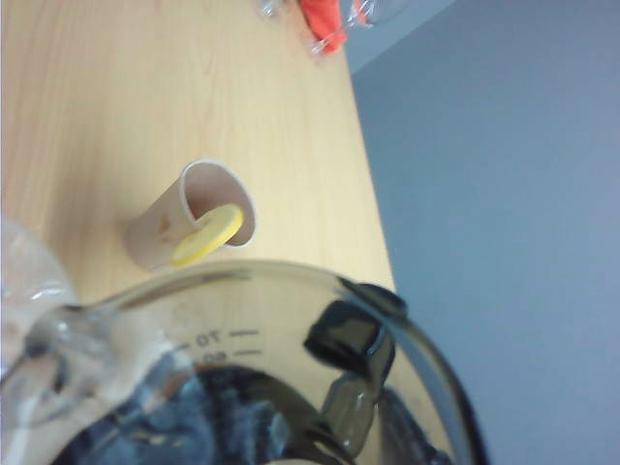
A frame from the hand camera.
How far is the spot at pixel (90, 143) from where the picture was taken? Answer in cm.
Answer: Depth: 38.5 centimetres.
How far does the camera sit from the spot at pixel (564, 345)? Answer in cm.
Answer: It's 140.2 centimetres away.
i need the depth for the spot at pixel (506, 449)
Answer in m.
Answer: About 1.422 metres from the camera.
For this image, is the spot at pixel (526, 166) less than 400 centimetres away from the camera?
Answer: yes
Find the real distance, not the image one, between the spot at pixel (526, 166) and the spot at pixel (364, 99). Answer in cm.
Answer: Around 106.0 centimetres, point to point.
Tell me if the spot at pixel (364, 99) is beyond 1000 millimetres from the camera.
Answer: yes
